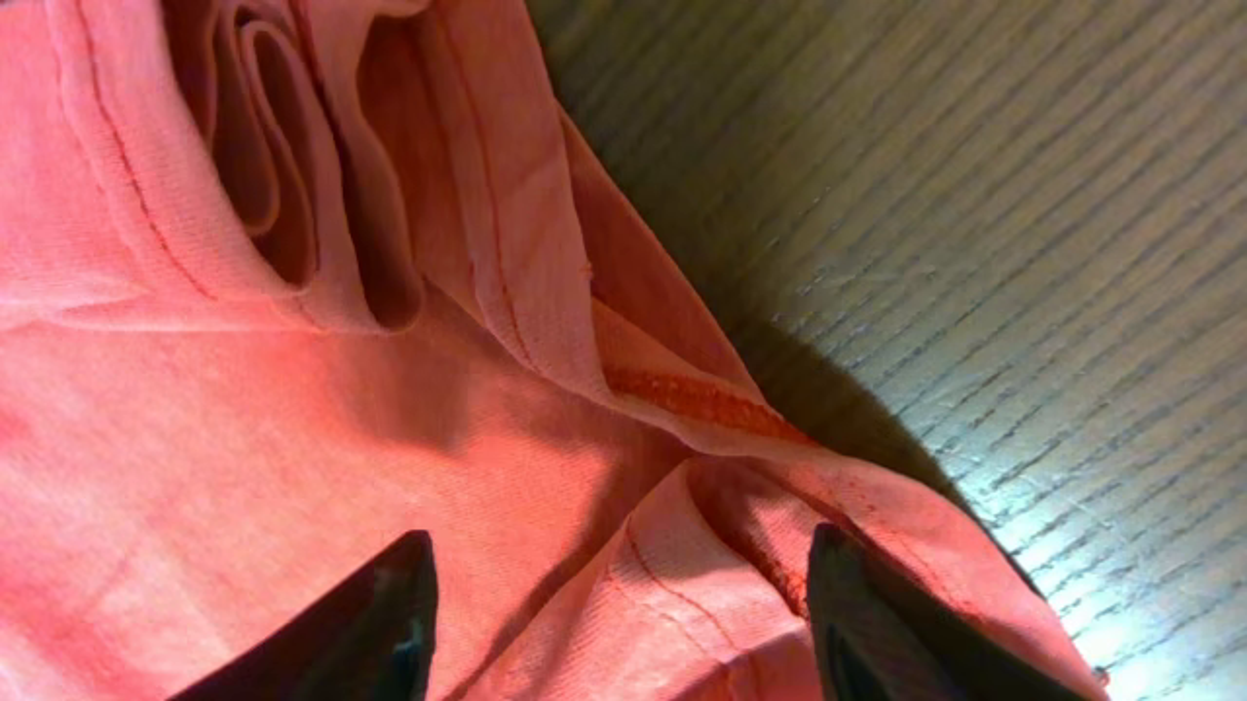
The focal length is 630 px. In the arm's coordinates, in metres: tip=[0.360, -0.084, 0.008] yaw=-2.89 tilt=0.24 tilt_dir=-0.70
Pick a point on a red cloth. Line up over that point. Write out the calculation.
Red cloth: pixel (297, 185)
Spot straight below the gripper: (627, 535)
Gap right in the image ≈ -0.044 m
Gap up in the image ≈ 0.058 m
Image right, in the arm's axes = (cos(yaw), sin(yaw)) = (cos(-2.89), sin(-2.89)) = (-0.969, -0.249)
Image up, in the arm's axes = (-sin(yaw), cos(yaw)) = (0.249, -0.969)
Move = gap right · image right + gap up · image up = -0.044 · (-0.969, -0.249) + 0.058 · (0.249, -0.969) = (0.057, -0.045) m
Goal = tip + move = (0.360, -0.084) + (0.057, -0.045) = (0.417, -0.129) m
Length of the move = √(0.057² + (-0.045)²) = 0.073 m
Lined up before moving (within 0.02 m)? 0.073 ≥ 0.02, so no
